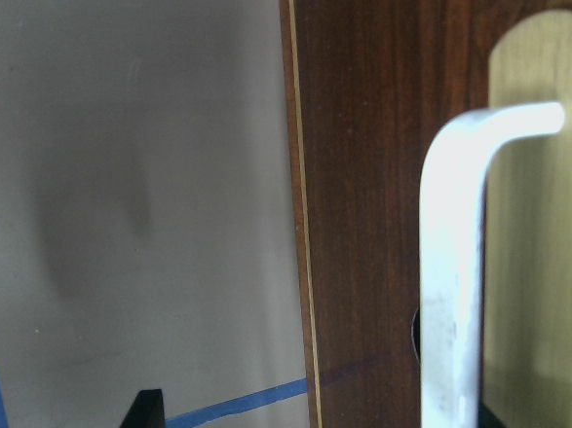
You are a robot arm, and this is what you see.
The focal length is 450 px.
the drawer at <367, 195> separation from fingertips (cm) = 9
